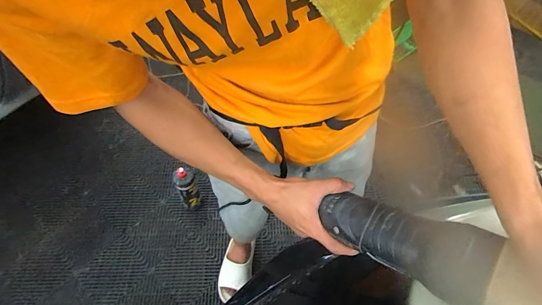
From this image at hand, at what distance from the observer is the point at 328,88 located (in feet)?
1.310

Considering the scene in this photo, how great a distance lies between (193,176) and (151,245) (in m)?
0.337

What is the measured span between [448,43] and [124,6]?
11.38 inches

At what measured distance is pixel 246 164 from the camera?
1.436ft

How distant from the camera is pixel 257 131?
0.456 metres

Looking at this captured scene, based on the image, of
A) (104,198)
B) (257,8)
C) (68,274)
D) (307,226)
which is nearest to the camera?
(257,8)

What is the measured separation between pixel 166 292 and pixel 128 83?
3.266 feet

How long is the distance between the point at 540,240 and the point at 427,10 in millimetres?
227

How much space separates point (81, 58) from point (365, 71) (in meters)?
0.344

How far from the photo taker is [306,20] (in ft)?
0.954

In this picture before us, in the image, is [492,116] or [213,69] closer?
[492,116]

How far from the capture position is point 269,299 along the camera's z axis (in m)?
0.629

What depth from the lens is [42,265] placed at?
1139 millimetres

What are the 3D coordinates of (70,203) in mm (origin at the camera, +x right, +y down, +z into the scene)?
(-799, 203, 1250)

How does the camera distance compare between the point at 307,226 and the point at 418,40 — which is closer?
the point at 418,40

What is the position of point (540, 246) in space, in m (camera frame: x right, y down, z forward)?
(0.221, 0.077, 0.257)

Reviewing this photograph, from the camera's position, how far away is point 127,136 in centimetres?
146.2

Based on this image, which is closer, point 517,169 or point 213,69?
point 517,169

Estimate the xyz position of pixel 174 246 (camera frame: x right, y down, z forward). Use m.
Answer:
(-0.379, 0.366, 1.227)

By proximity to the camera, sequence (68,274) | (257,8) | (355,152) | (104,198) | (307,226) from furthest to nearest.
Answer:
1. (104,198)
2. (68,274)
3. (355,152)
4. (307,226)
5. (257,8)

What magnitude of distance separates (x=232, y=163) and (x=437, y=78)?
26.4 centimetres

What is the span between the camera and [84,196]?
127.7cm

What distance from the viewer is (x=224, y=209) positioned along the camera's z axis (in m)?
0.832
